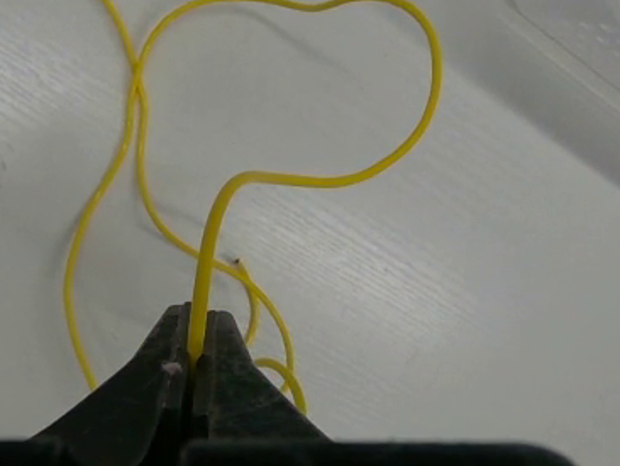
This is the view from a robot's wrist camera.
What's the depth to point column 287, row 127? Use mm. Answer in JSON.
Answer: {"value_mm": 298}
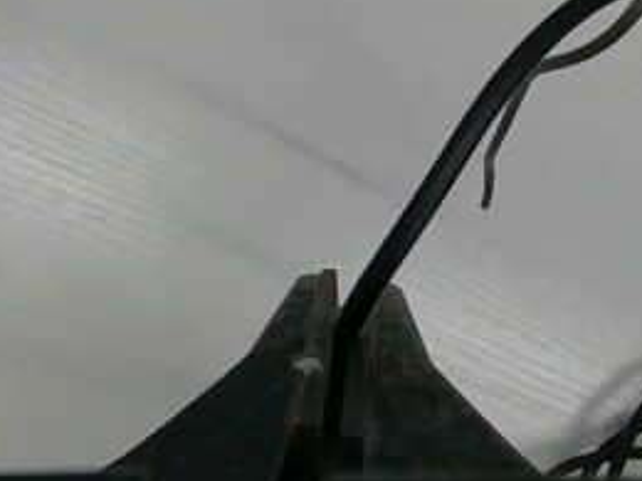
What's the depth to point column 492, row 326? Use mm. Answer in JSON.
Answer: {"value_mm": 383}
